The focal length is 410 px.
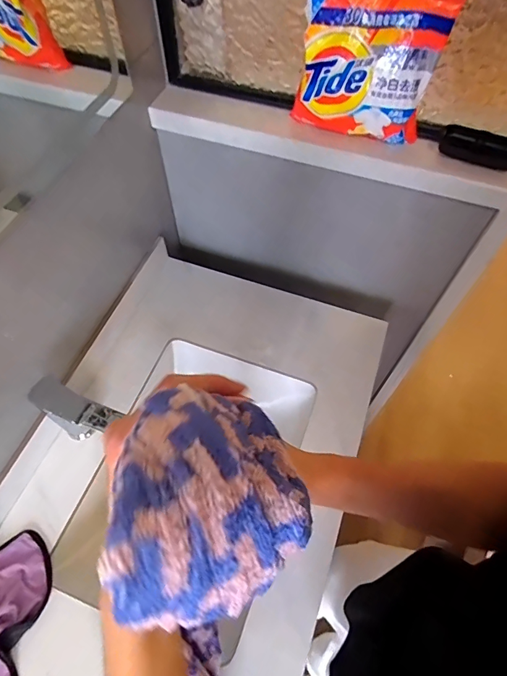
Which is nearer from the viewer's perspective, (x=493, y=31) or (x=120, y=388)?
(x=493, y=31)

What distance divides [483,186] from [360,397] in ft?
1.25

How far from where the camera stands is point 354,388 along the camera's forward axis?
75.3 centimetres

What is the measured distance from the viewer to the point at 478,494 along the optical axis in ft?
1.25

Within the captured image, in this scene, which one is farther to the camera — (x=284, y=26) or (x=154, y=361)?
(x=154, y=361)

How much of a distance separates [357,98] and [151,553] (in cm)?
63.3

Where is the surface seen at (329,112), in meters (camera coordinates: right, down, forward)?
(0.113, -0.333, 0.610)

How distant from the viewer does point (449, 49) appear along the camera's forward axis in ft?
1.75

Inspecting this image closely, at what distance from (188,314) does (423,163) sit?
473 millimetres

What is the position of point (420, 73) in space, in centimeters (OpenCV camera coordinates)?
(22.1, -35.1, 55.0)

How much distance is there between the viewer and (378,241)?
0.76 metres

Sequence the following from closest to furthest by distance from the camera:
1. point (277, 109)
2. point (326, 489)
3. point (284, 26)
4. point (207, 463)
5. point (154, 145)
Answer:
point (207, 463) → point (326, 489) → point (284, 26) → point (277, 109) → point (154, 145)

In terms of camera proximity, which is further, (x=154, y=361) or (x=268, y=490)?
(x=154, y=361)

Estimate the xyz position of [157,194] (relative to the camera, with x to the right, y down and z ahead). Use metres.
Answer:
(-0.189, -0.281, 0.813)

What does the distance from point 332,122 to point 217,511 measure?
62.7 centimetres

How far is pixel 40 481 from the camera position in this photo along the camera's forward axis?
0.65 meters

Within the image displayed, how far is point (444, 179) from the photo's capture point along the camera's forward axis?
0.60 m

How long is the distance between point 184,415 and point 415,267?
0.72m

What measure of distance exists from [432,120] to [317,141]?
172 millimetres

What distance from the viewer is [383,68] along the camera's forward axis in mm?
551

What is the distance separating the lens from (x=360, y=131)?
621 mm

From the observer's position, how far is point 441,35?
507 mm

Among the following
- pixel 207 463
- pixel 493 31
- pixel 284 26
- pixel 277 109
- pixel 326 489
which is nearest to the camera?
pixel 207 463
